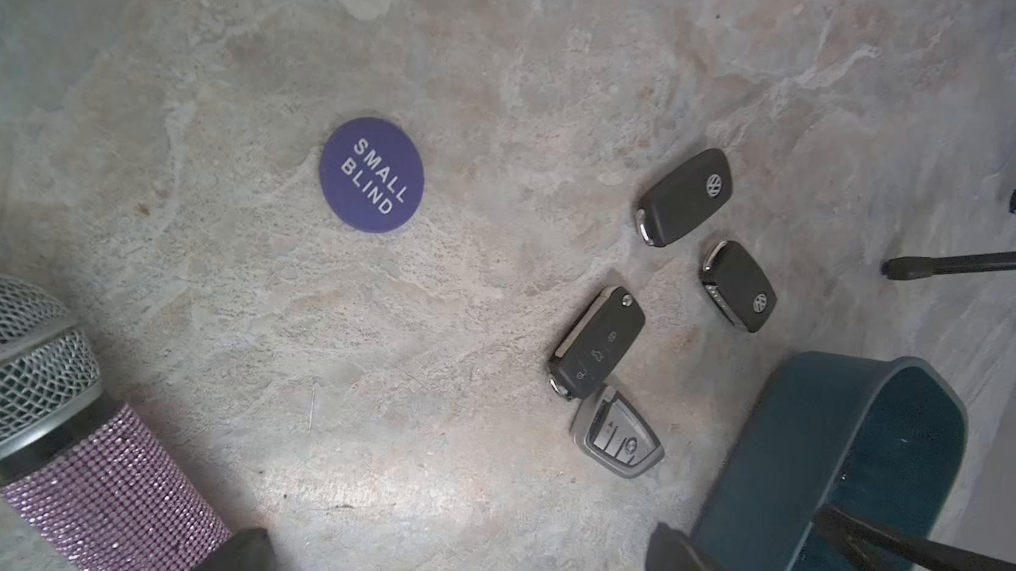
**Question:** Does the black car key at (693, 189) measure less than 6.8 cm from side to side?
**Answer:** yes

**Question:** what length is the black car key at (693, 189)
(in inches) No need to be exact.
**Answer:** about 3 in

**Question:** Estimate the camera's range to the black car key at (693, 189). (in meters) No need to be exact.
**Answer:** about 0.24 m

